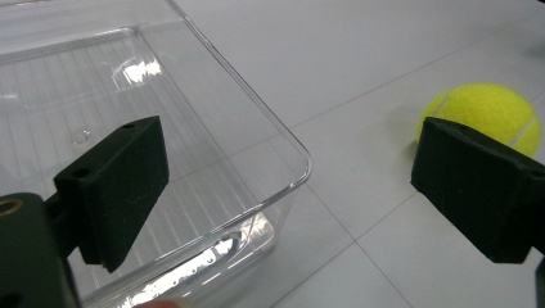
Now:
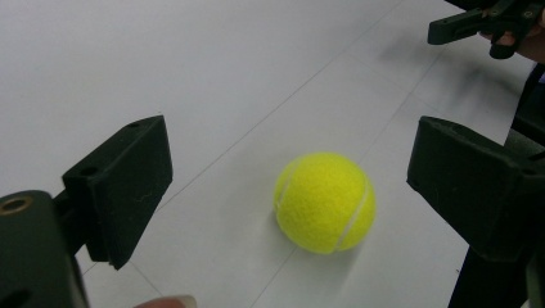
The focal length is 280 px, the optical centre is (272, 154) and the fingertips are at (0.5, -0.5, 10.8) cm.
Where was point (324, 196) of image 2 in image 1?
[491, 107]
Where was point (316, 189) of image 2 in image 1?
[483, 101]
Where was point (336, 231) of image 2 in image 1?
[502, 141]
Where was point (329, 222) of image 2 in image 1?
[496, 131]
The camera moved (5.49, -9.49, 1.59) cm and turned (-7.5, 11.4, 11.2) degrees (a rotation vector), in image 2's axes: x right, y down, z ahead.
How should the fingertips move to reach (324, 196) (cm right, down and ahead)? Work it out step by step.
In image 1: (491, 107)
Lens distortion: small
Without the rotation = (491, 107) rotated by (7.5, -11.4, -11.2) degrees = (404, 43)
Parallax in y = 43 − 196 = -153 px
Pixels from centre = 43 − 154 = -111 px
Depth = (focal length × move down − pixels from centre × move ahead) ÷ parallax = (280 × (-9.49) − (-111) × 1.59) ÷ (-153) = (-2657.2 − (-176.49)) ÷ (-153) = -2480.71 ÷ (-153) = 16.2 cm
Right of the camera = (x − centre x) × depth ÷ focal length = (324 − 272) × 16.2 ÷ 280 = 3.0 cm
Down from the camera = (y − centre y) × depth ÷ focal length = (196 − 154) × 16.2 ÷ 280 = 2.4 cm
From the fingertips = (right, down, depth) − fingertips = (3.0, 2.4, 16.2) − (0.5, -0.5, 10.8) = (2.5, 2.9, 5.4) cm
Would closing now pinch that exact spot? no
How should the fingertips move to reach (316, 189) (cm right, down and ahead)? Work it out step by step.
In image 1: (483, 101)
Lens distortion: small
Without the rotation = (483, 101) rotated by (7.5, -11.4, -11.2) degrees = (397, 38)
Parallax in y = 38 − 189 = -151 px
Pixels from centre = 38 − 154 = -116 px
Depth = (focal length × move down − pixels from centre × move ahead) ÷ parallax = (280 × (-9.49) − (-116) × 1.59) ÷ (-151) = (-2657.2 − (-184.44)) ÷ (-151) = -2472.76 ÷ (-151) = 16.4 cm
Right of the camera = (x − centre x) × depth ÷ focal length = (316 − 272) × 16.4 ÷ 280 = 2.6 cm
Down from the camera = (y − centre y) × depth ÷ focal length = (189 − 154) × 16.4 ÷ 280 = 2.0 cm
From the fingertips = (right, down, depth) − fingertips = (2.6, 2.0, 16.4) − (0.5, -0.5, 10.8) = (2.1, 2.5, 5.6) cm
Would closing now pinch that exact spot? no
